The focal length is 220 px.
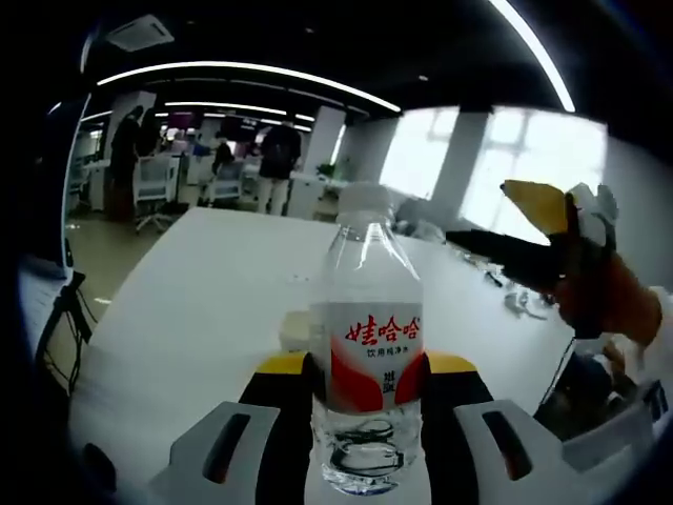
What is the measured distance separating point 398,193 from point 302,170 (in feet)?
8.843

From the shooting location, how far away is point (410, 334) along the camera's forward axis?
0.088m

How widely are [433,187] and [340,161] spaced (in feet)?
11.551

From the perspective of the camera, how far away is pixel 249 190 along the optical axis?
292.1cm

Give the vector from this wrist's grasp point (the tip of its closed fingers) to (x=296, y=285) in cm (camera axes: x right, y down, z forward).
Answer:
(-16.2, 1.9, 44.4)

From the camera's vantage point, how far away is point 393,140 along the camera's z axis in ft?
13.973

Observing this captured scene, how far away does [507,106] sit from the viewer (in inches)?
78.34

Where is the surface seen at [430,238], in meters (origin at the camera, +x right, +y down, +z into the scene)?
(0.735, -0.215, 2.199)

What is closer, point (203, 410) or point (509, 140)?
point (203, 410)

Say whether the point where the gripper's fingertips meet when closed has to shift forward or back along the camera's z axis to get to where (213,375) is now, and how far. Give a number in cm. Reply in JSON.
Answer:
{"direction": "forward", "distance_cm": 13.3}

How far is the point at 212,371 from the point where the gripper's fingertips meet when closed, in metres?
0.292

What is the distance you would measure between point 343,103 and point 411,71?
90.65 inches

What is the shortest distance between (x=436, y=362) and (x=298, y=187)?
321.2 cm

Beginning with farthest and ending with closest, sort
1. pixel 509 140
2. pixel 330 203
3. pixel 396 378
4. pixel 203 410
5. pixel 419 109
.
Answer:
pixel 330 203, pixel 419 109, pixel 509 140, pixel 203 410, pixel 396 378

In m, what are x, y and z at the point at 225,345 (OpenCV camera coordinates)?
(-0.233, 0.151, 0.319)

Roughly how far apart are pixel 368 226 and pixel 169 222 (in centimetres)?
322.4

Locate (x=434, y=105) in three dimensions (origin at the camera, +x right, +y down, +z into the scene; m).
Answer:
(1.403, -2.830, 3.234)

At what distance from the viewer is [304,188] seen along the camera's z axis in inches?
119.48

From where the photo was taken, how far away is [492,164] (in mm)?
2361

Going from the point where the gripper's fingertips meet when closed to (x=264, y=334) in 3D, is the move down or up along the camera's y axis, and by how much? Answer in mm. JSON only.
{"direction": "down", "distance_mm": 91}

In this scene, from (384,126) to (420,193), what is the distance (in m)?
2.247

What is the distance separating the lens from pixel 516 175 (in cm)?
207.4

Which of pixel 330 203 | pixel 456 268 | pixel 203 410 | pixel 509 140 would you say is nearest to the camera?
pixel 203 410

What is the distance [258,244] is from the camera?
2.351 ft

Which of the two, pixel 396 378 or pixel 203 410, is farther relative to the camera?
pixel 203 410

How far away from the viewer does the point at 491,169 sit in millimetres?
2388

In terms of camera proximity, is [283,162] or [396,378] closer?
[396,378]
